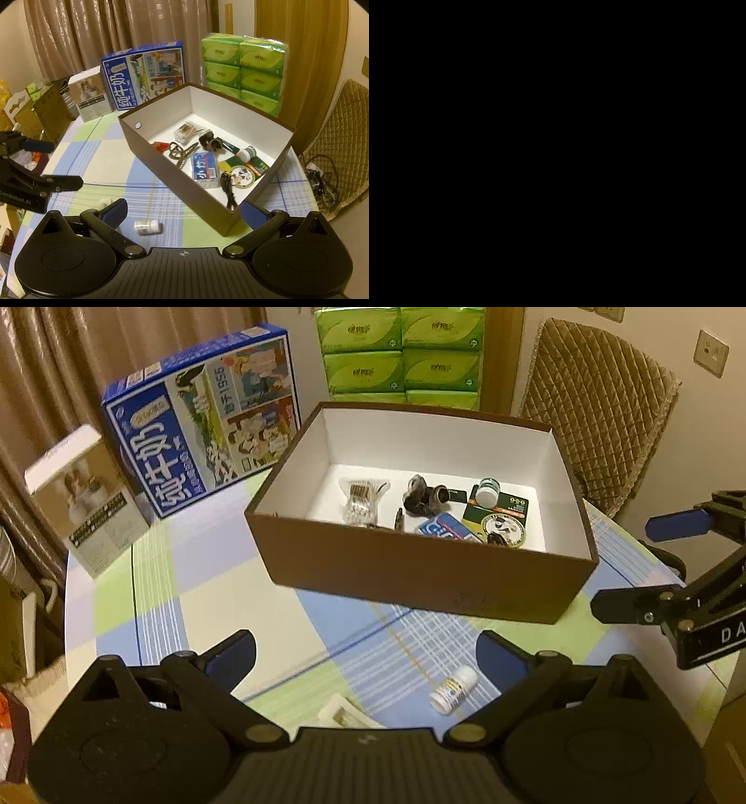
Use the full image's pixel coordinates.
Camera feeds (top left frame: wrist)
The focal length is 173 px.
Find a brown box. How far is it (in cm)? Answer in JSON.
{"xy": [184, 184], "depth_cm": 28.6}
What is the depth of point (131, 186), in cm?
40.2
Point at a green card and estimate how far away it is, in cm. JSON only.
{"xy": [260, 165], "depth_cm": 40.0}
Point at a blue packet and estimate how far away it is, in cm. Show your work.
Pixel: (205, 168)
Endpoints: (192, 172), (217, 168)
Size in pixels = sqrt((217 - 192)**2 + (172 - 168)**2) = 25 px
Actual size ~ 5.6 cm
Depth = focal length * actual size / size in pixels = 173 * 5.6 / 25 = 38.8 cm
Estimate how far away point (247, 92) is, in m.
0.500
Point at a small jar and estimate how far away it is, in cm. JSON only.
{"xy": [246, 153], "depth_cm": 39.4}
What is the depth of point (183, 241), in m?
0.303
